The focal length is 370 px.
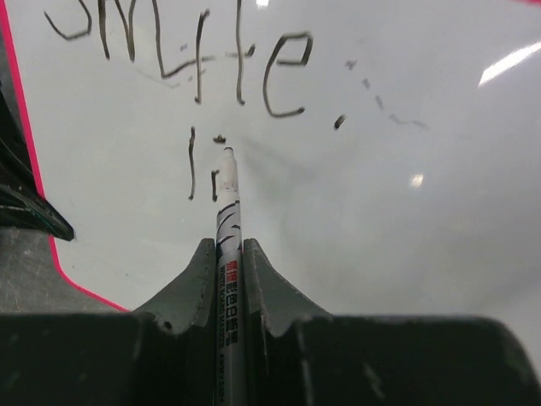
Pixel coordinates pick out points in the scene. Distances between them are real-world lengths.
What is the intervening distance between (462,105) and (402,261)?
8.4 centimetres

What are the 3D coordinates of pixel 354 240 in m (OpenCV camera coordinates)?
(0.044, 0.020, 0.201)

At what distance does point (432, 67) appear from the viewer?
14.9cm

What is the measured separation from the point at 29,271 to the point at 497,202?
15.35 inches

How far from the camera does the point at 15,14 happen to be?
19.2 cm

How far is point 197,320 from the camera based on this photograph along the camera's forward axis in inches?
2.73

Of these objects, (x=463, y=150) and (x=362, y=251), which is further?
(x=362, y=251)

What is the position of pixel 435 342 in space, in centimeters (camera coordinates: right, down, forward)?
(1.4, 1.2, 3.3)

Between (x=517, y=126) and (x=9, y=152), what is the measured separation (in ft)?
1.000

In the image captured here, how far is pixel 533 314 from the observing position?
0.636 ft

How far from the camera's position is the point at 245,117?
0.596 feet

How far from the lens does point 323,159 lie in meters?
0.181

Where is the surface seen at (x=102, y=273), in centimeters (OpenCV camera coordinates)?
(-14.1, 6.0, 29.9)

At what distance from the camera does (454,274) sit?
0.195 meters

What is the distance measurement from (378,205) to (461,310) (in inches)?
3.05

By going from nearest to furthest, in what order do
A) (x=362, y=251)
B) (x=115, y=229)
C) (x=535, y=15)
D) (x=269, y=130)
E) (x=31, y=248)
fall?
1. (x=535, y=15)
2. (x=269, y=130)
3. (x=362, y=251)
4. (x=115, y=229)
5. (x=31, y=248)

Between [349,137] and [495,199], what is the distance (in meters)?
0.068

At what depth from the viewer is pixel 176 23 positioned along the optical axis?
170 mm

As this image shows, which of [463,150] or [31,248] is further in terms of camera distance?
[31,248]

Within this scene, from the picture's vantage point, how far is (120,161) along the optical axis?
0.223m

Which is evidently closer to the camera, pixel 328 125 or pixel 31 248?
pixel 328 125

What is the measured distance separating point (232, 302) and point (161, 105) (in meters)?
0.139

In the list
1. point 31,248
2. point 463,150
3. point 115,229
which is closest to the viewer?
point 463,150
